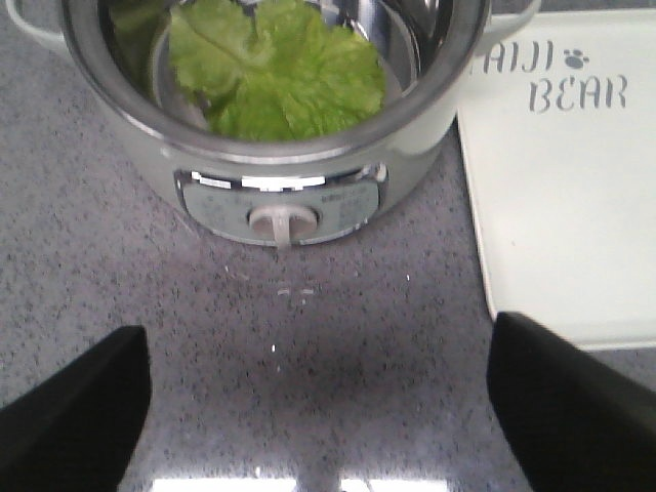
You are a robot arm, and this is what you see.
Looking at this photo, what's the depth of the spot at (54,209)? In meters, please. A rough figure will do. Digits only.
0.38
camera to the spot at (527,439) distance pls
In meters, please. A rough figure will do. Digits only.
0.10
does the spot at (511,132) sit further than 0.6 m away from the lens
No
What distance separates the spot at (652,219) from the camera? In meters, please. A rough figure will do. Digits only.
0.37
How far from the camera would you say the spot at (226,283) is? In meters, please. A rough figure will do. Digits only.
0.36
